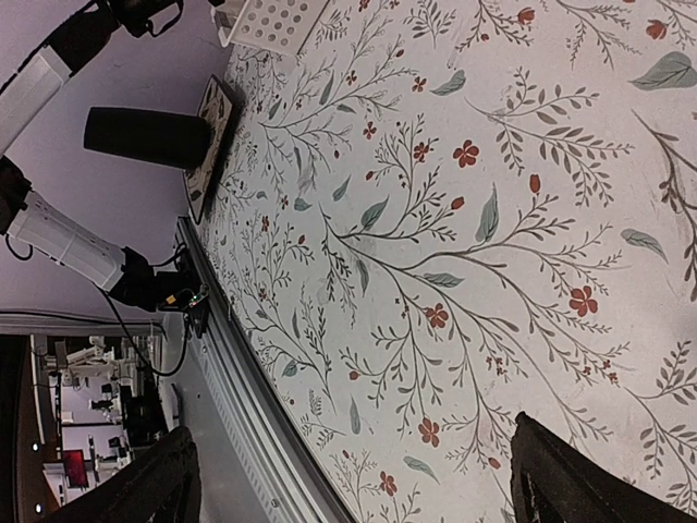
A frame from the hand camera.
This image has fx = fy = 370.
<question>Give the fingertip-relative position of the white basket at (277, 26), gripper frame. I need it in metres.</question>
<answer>Left by 0.080 meters, then up by 0.170 meters, then forward by 0.359 meters</answer>
